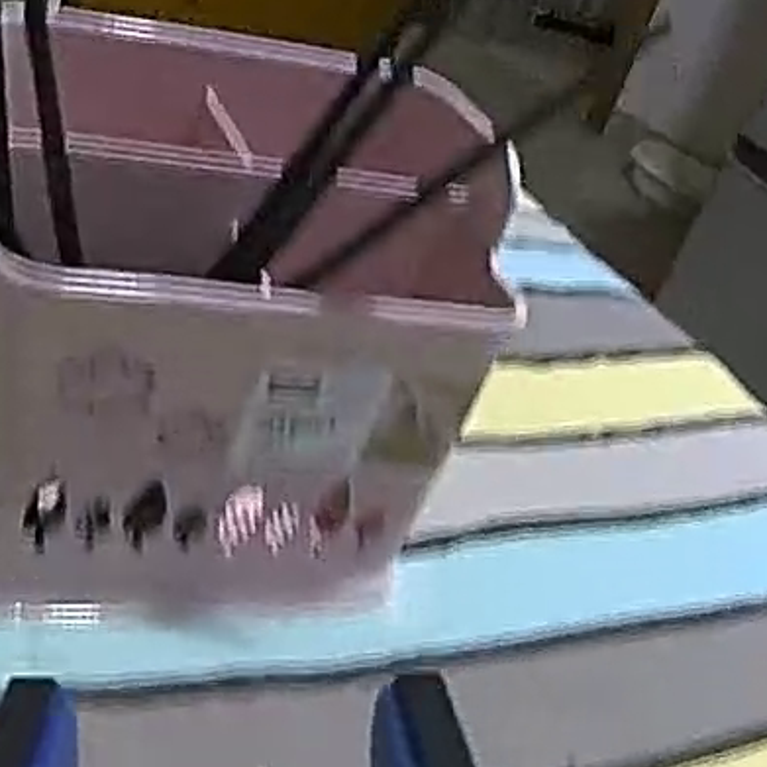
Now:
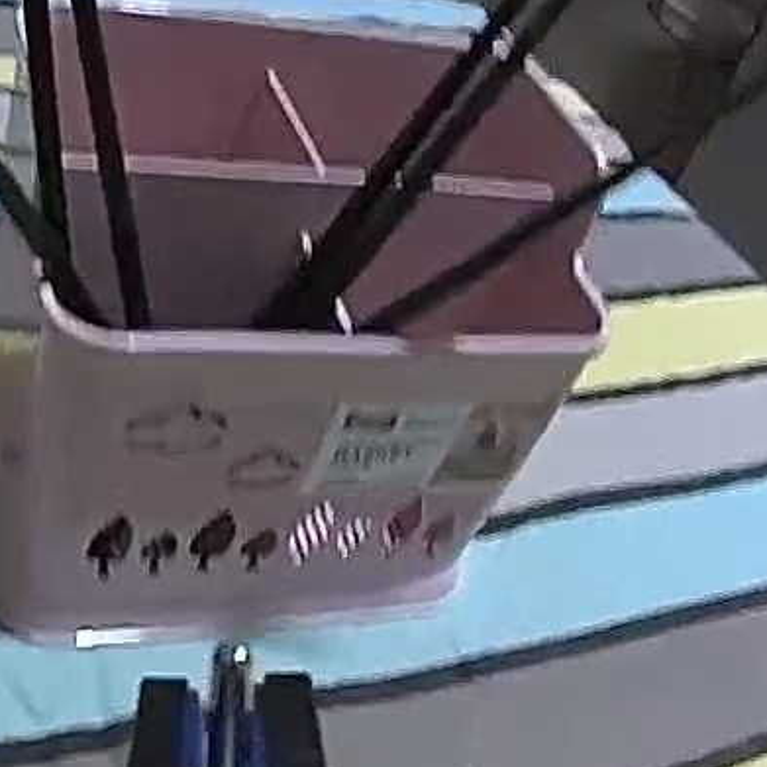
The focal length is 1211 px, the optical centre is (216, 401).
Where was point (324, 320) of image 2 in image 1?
[247, 280]
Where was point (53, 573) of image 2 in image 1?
out of view
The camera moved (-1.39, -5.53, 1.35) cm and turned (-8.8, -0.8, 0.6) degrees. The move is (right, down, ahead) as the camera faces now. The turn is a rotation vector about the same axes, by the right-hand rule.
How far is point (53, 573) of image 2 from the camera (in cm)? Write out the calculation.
Same point in image 1: out of view, so can't triangulate
Depth by eye ≈ 30.6 cm
